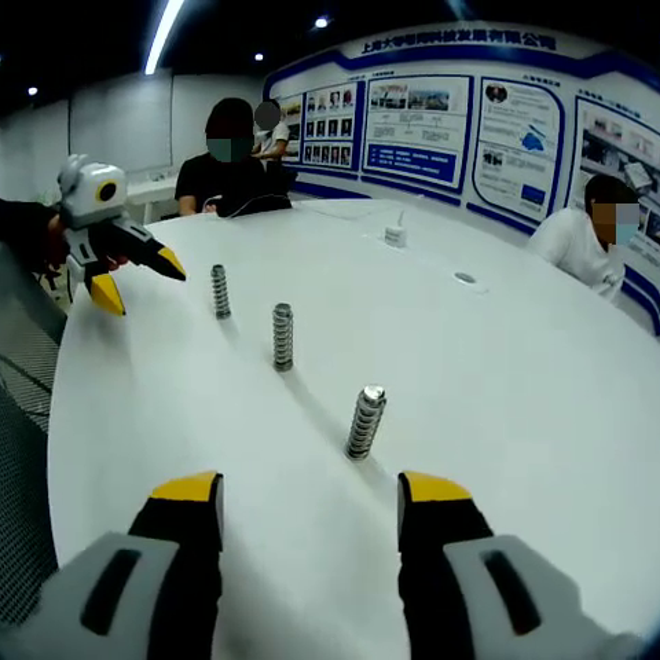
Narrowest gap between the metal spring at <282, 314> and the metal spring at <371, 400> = 87mm
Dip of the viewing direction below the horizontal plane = 34°
